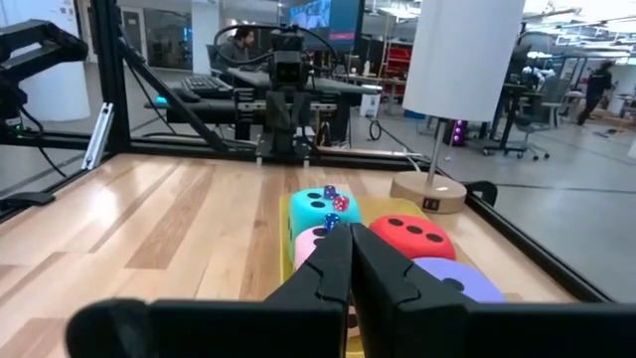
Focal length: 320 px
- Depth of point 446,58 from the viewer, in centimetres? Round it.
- Depth: 50 cm.
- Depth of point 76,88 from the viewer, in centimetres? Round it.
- Depth: 365 cm.
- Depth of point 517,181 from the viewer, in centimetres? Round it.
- Depth: 340 cm.
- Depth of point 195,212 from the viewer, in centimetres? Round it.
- Depth: 50 cm.
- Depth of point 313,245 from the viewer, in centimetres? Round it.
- Depth: 30 cm.
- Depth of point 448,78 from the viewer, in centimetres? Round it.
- Depth: 50 cm.
